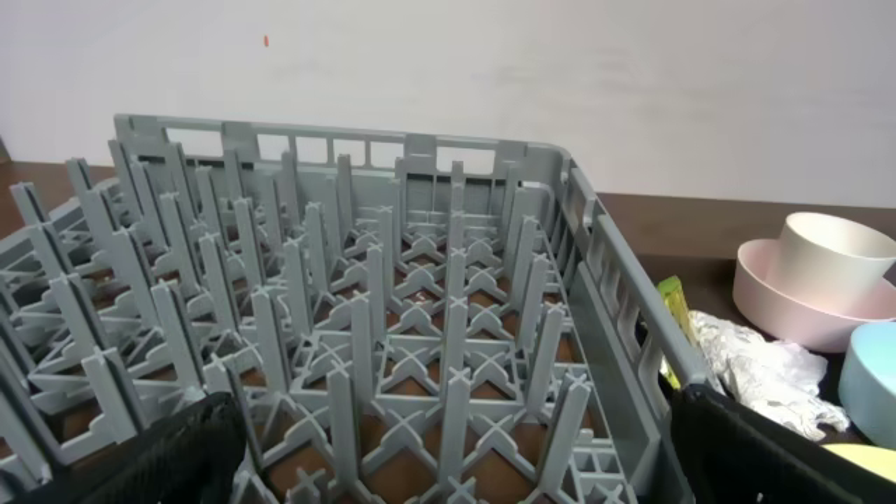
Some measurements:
> Sideways distance, fingertips to the white cup in centimeters? Just the number. Use signs: + is left.
-28.0
> Determine the axial distance between the fingertips and the pinkish-white bowl at (801, 324). Use centimeters. Just the number.
22.0
> Looking at the image, how far left or right of the fingertips is the pale yellow plate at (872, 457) in centimeters? Just the number. Count left as positive.
-24.6
